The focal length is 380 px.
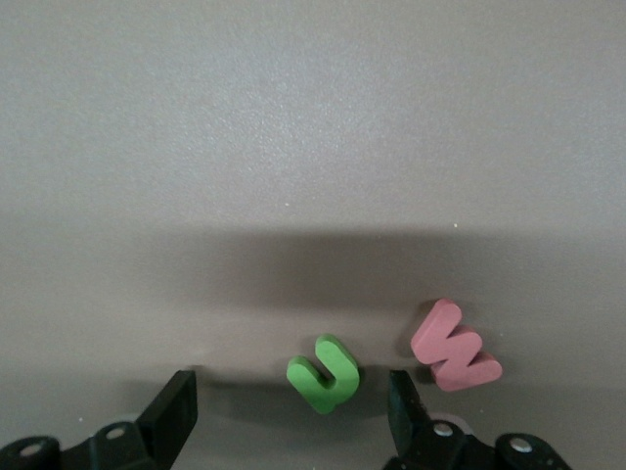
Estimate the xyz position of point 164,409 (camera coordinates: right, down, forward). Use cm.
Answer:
(-4.9, 5.6, 12.3)

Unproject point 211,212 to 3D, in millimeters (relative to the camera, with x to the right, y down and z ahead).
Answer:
(-40, -10, 145)

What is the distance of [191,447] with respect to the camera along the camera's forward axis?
6.23 inches

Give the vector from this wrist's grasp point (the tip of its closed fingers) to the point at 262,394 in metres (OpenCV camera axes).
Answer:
(-0.012, 0.001, -0.010)

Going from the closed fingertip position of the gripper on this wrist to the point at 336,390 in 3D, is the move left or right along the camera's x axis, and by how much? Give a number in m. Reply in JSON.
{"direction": "right", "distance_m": 0.018}

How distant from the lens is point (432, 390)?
0.502 ft

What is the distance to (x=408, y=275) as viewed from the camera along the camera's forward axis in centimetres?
14.7

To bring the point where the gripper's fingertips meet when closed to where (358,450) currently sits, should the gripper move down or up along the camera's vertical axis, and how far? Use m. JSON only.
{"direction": "down", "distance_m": 0.026}

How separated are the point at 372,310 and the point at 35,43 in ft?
0.527

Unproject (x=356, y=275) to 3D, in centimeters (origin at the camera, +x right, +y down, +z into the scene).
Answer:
(1.6, 1.4, 14.7)

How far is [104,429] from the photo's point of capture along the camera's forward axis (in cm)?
10.8

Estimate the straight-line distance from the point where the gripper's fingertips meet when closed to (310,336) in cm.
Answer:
2.8

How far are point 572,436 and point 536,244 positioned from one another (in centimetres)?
8.2

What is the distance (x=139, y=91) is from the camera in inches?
5.51

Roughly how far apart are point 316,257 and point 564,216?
0.314 ft

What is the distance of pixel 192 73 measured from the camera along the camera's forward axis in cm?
13.9

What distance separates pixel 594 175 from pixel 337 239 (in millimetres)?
99

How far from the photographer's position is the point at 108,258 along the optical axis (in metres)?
0.148

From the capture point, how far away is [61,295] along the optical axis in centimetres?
15.1

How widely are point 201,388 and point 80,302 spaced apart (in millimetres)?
60

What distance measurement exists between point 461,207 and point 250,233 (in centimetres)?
8.1

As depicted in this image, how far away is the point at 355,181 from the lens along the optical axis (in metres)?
0.143
